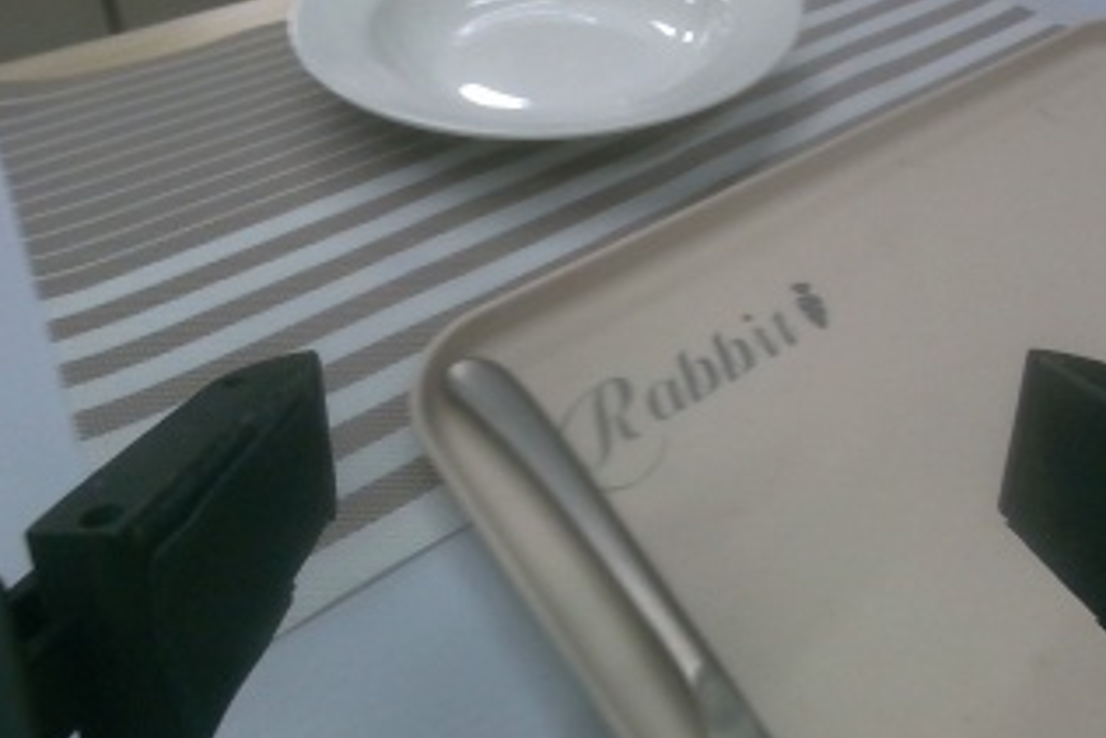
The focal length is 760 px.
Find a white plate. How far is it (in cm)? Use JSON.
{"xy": [484, 26], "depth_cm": 35.6}
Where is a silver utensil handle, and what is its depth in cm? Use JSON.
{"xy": [484, 386], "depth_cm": 21.7}
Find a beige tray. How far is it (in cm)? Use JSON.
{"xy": [1083, 204], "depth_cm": 27.3}
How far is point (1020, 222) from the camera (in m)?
0.267
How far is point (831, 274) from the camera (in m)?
0.249
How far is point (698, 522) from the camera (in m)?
0.190
